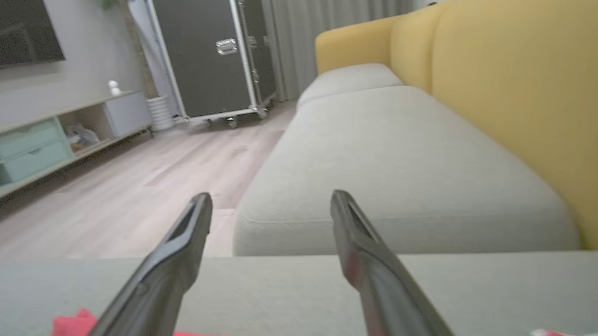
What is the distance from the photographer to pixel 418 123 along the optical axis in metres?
0.801

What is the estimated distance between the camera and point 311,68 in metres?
3.374

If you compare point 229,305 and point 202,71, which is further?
point 202,71

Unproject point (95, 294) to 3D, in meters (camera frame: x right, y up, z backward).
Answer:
(-0.252, -0.158, -0.333)

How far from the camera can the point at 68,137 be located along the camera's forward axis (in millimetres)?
2132

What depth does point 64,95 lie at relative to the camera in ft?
7.335

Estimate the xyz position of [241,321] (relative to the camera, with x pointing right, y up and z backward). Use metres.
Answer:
(-0.055, -0.147, -0.270)

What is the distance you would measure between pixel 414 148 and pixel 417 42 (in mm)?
1083

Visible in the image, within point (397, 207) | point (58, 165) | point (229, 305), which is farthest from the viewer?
point (58, 165)

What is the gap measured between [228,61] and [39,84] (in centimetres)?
146.6

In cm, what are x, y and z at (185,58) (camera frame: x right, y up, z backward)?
(-95.6, 92.4, -241.5)

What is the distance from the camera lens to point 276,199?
1.817 feet

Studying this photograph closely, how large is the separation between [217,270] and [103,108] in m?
2.507

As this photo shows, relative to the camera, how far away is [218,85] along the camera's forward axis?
247.4 cm

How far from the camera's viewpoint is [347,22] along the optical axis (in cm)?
316.6

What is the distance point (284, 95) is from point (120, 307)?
3584 millimetres

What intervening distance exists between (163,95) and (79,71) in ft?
3.472

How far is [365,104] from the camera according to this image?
1.084 metres

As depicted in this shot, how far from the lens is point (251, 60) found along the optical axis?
244.7cm

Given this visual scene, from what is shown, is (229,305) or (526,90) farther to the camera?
(526,90)

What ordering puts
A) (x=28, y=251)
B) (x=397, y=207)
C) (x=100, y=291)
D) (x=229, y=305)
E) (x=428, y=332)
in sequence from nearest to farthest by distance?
1. (x=428, y=332)
2. (x=229, y=305)
3. (x=100, y=291)
4. (x=397, y=207)
5. (x=28, y=251)

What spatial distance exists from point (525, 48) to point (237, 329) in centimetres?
72.7

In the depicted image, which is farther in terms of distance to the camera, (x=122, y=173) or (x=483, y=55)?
(x=122, y=173)
